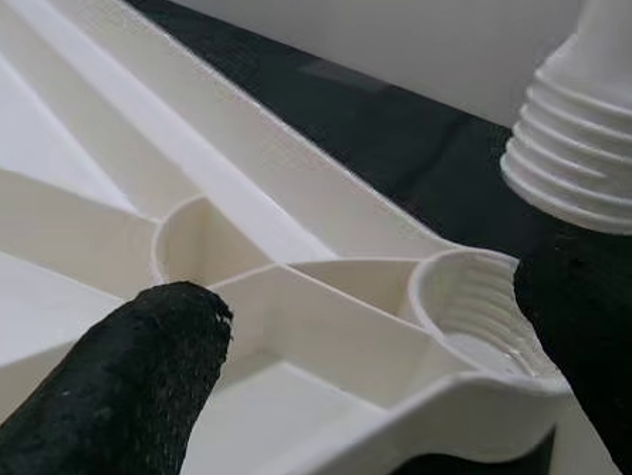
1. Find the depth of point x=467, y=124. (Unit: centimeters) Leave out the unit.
37.8
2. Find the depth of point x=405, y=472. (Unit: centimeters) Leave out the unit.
14.4
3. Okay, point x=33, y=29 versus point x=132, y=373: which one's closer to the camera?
point x=132, y=373
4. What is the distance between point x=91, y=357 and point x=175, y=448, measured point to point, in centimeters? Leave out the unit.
1.9
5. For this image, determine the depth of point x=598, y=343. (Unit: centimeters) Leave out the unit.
7.6
